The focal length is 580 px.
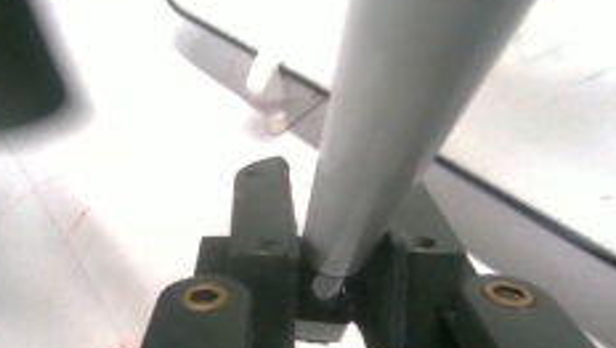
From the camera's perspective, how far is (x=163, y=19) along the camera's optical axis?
1.144ft

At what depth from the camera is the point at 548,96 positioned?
16.4 centimetres

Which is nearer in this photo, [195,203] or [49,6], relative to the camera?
[195,203]

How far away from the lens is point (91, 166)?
279 millimetres

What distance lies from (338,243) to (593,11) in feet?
0.38

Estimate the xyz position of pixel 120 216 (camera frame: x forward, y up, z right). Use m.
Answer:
(0.251, -0.019, -0.083)

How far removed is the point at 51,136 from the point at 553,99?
9.84 inches

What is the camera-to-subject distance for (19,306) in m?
0.23

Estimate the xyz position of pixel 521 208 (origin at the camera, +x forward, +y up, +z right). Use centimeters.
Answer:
(16.8, -1.0, 6.0)

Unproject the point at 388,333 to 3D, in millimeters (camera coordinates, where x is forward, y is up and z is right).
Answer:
(80, -22, 11)

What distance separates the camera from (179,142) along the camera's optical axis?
273mm

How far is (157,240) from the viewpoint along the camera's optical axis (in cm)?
23.8

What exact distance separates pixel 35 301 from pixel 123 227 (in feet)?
0.15

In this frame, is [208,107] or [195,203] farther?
[208,107]

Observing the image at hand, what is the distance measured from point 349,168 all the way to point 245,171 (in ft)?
0.15

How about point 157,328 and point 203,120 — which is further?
point 203,120

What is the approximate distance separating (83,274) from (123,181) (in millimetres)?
50

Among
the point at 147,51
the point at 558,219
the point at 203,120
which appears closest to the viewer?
the point at 558,219

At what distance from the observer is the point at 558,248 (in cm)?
18.9

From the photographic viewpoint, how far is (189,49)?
0.32 metres

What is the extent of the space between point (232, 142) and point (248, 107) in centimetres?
2.2

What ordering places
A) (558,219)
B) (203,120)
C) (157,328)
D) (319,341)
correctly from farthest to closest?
(203,120) > (558,219) > (319,341) > (157,328)

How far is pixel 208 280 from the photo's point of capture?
7.5 cm
